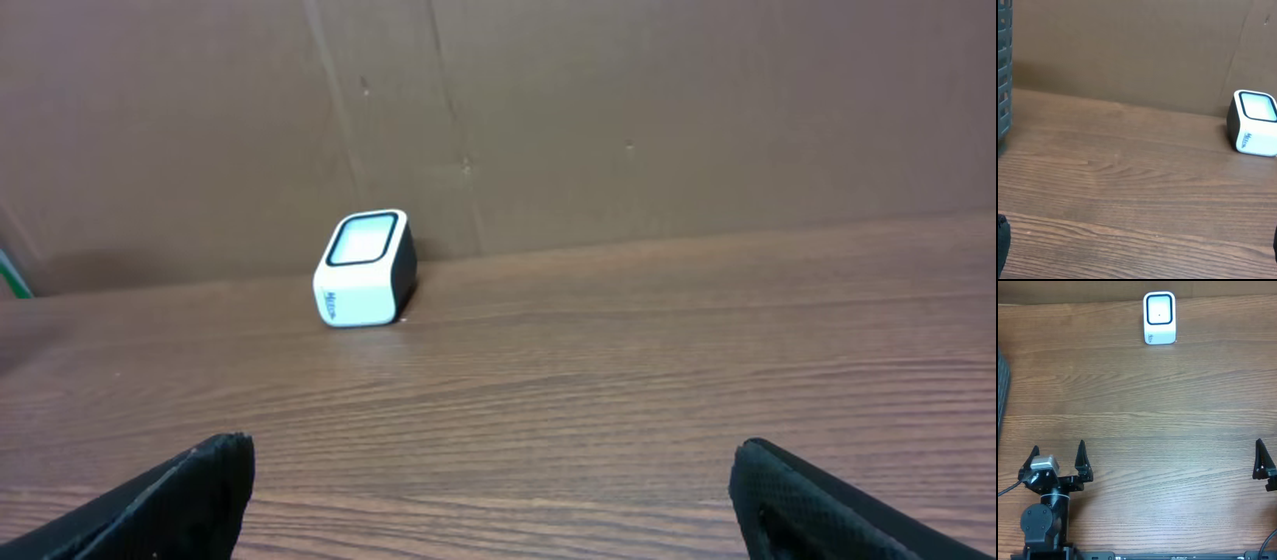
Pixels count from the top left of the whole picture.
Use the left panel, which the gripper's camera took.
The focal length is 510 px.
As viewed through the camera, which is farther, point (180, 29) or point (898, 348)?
point (180, 29)

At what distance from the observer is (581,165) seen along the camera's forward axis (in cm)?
58.6

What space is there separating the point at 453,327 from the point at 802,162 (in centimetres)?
41.1

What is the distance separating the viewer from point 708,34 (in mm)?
503

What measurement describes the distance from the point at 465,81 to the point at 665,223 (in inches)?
11.15

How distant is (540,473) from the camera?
1.058 feet

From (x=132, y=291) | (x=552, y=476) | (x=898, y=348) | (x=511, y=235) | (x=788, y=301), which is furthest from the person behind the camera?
(x=132, y=291)

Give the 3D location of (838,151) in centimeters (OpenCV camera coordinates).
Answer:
(36.4, -13.3, 52.6)

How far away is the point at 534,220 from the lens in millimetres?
627

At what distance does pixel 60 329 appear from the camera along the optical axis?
0.700m

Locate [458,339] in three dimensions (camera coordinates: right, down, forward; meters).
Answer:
(-0.034, 0.060, 0.485)

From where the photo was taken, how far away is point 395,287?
0.537 meters

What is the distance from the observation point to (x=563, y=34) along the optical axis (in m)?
0.530

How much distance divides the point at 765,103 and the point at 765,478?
0.541 m

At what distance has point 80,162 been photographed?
28.77 inches

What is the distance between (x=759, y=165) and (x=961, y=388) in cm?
29.8

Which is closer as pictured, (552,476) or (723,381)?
(552,476)
